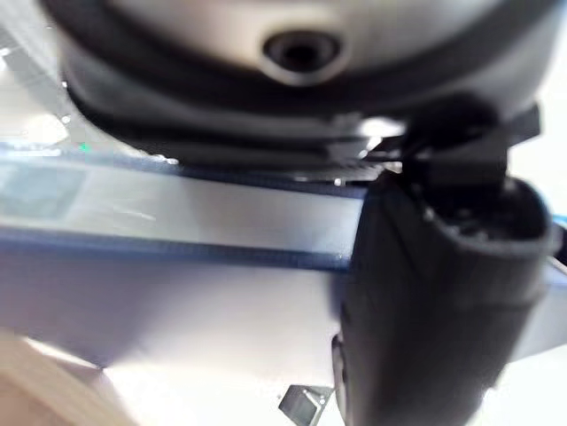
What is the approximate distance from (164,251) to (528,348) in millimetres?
140

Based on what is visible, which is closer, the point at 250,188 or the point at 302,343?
the point at 250,188

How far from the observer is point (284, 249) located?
0.07 m

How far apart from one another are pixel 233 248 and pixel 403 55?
0.06 metres

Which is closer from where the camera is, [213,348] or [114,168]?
[114,168]

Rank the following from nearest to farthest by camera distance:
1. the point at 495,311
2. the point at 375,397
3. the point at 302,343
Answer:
1. the point at 495,311
2. the point at 375,397
3. the point at 302,343

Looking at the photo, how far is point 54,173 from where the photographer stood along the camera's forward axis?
7.6 centimetres

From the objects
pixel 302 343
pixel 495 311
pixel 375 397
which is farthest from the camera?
pixel 302 343

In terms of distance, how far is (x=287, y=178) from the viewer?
0.08 metres

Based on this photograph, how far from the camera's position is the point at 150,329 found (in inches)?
4.27

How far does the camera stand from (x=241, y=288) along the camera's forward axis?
8.3cm

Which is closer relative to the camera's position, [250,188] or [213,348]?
[250,188]

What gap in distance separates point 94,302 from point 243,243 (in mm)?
59

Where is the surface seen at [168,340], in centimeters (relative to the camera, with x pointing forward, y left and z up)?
(11.6, 5.5, -4.7)

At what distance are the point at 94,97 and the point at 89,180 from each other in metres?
0.03

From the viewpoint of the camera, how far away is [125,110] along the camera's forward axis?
5.5 centimetres

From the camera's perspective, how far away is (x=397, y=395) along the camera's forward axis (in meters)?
0.06

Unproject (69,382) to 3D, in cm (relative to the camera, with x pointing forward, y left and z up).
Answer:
(13.8, 11.9, -7.9)

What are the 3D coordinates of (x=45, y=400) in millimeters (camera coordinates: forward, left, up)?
(128, 123, -83)

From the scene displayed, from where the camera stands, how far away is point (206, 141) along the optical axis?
60mm

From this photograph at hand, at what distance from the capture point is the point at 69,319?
0.10 meters

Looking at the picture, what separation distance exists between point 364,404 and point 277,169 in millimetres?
66

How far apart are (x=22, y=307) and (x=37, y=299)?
0.041 ft
